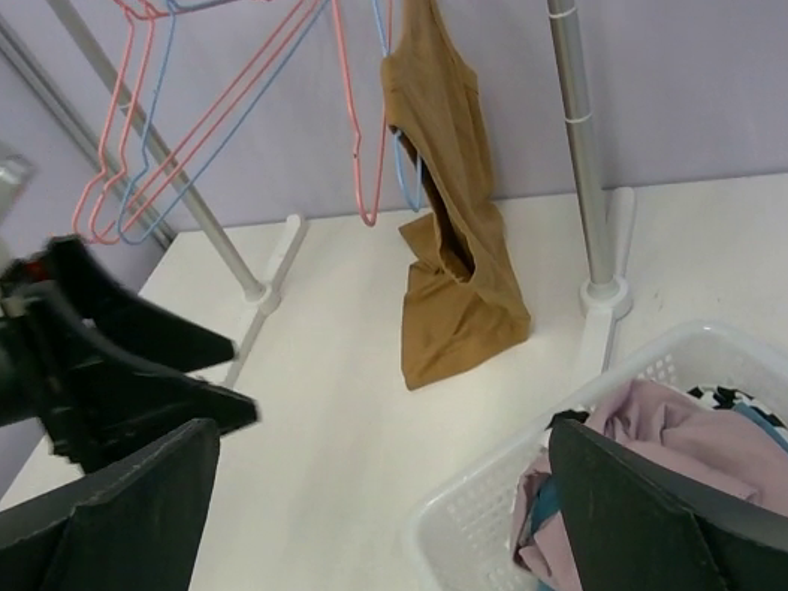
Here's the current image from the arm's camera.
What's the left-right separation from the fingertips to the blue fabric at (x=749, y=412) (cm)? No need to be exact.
right 28
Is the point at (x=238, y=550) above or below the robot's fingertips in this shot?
below
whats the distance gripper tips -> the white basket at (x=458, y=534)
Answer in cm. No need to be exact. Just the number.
41
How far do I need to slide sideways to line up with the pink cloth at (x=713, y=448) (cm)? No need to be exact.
right 23
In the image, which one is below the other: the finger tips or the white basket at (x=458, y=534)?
the white basket at (x=458, y=534)
